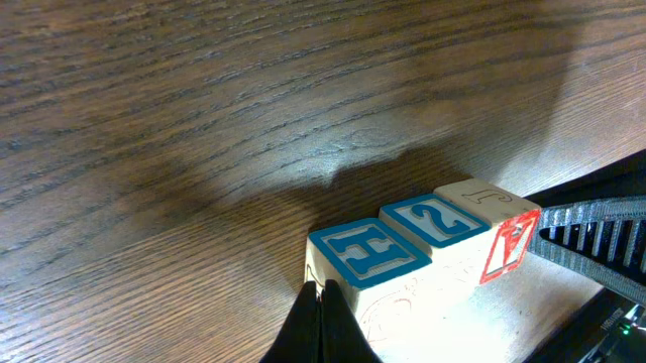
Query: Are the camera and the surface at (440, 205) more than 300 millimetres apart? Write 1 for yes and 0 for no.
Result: 0
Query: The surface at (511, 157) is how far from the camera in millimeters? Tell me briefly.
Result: Looks like 160 millimetres.
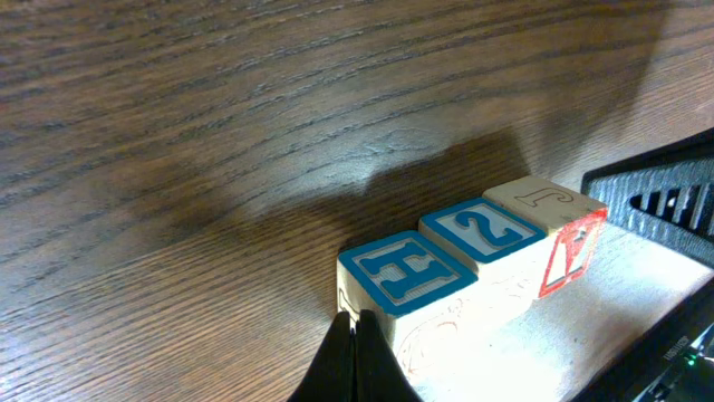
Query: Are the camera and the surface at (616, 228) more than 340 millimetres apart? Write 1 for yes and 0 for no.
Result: 0
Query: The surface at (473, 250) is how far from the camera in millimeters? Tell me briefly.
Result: Looks like 103 millimetres.
